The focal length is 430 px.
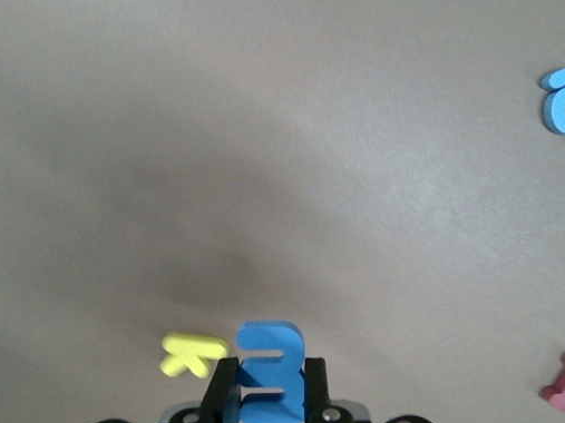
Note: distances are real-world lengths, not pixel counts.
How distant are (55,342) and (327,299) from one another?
15.2 centimetres

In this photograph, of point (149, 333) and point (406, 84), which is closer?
point (406, 84)

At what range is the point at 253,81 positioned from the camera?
0.716 feet

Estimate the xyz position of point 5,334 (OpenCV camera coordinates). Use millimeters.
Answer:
(-154, 68, 242)

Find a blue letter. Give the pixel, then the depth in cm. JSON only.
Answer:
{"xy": [270, 372], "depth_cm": 14.5}

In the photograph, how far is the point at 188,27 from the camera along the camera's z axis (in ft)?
0.713

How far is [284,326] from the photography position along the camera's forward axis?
0.483 ft

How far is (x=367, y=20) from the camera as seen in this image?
0.693ft

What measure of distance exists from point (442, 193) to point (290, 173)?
79 mm

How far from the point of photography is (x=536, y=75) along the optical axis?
20.9cm

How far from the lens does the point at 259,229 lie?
0.226m

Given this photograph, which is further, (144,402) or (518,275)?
(144,402)

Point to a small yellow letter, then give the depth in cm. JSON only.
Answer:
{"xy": [194, 353], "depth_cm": 22.8}

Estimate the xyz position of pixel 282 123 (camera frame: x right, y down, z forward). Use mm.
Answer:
(0, -45, 219)

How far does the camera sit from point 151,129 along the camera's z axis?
224 mm

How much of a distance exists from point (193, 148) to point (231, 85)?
37 mm

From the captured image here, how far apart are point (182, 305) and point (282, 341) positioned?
0.103m

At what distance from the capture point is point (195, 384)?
238 millimetres
